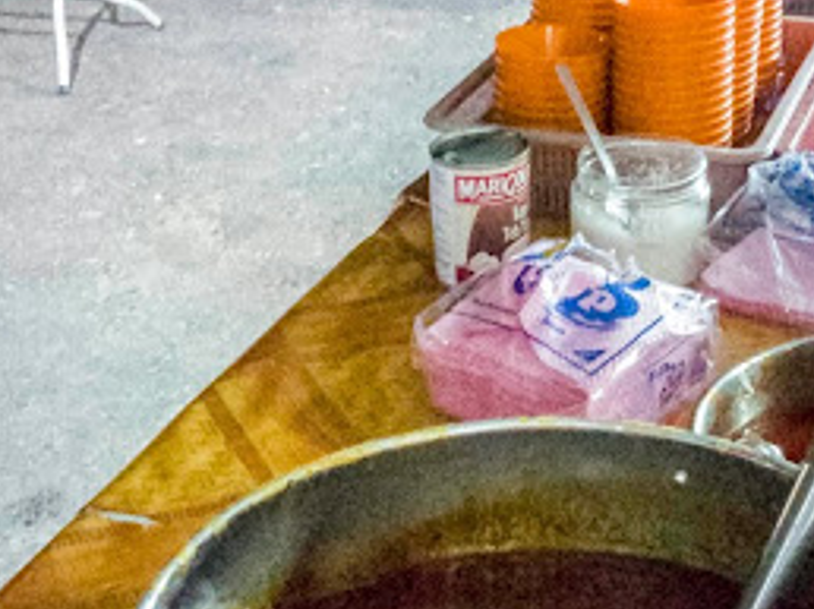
measured depth of the plastic packet at pixel 566,339:
44.9 inches.
farther of the point at 222,594 and the red plastic basket at pixel 566,143:
The red plastic basket at pixel 566,143.
camera depth of the point at 645,478:
33.2 inches.
depth reading for the point at 509,175:
50.2 inches.
